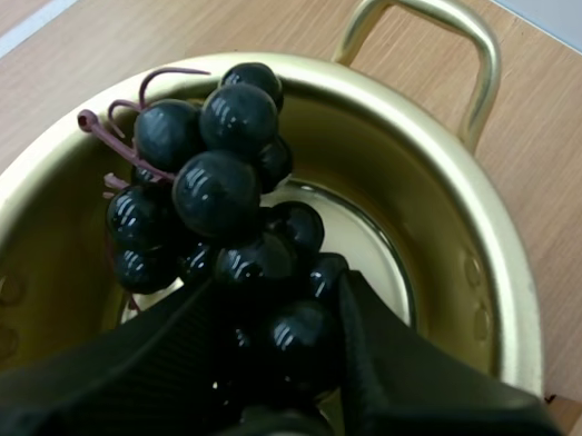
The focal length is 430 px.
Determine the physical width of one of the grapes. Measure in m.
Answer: Just about 0.020 m.
